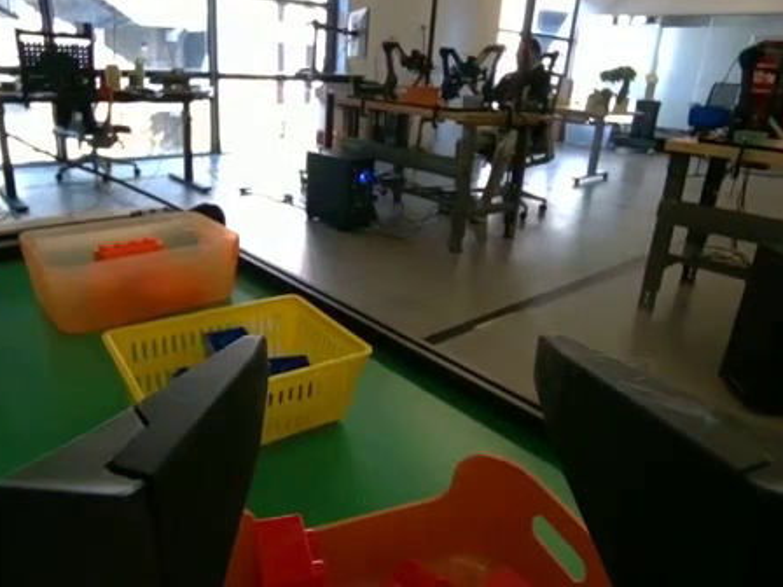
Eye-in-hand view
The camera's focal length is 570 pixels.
To reach the yellow basket at (152, 348), the hand has to go left.
The planar move that aligns the end effector with the red-orange basket at (472, 524) is 1.7 inches right and 6.3 inches down.
The depth of the red-orange basket at (472, 524) is 11.1 inches.
The along-axis distance from the fingertips to the yellow basket at (152, 348) works out to 10.5 inches.
